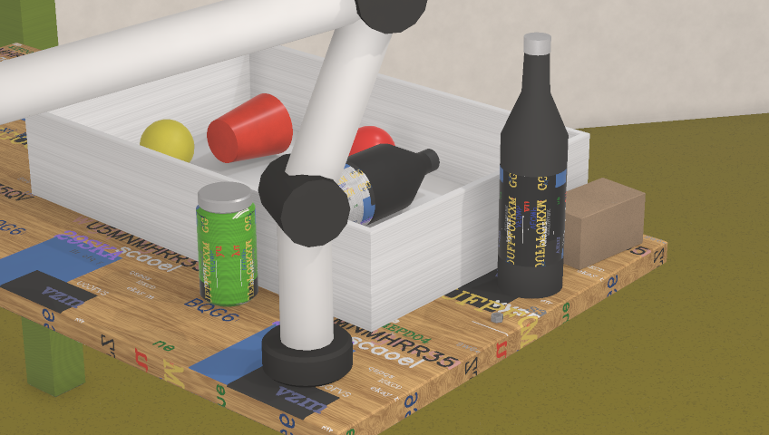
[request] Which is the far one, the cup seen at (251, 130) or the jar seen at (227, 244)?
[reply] Comparing the jar seen at (227, 244) and the cup seen at (251, 130), the more distant object is the cup.
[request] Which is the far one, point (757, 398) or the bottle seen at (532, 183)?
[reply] In terms of distance to the camera, between point (757, 398) and the bottle seen at (532, 183) the larger belongs to point (757, 398).
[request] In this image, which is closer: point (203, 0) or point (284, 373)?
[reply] Weighing point (203, 0) against point (284, 373) for camera distance, the nearer is point (284, 373).
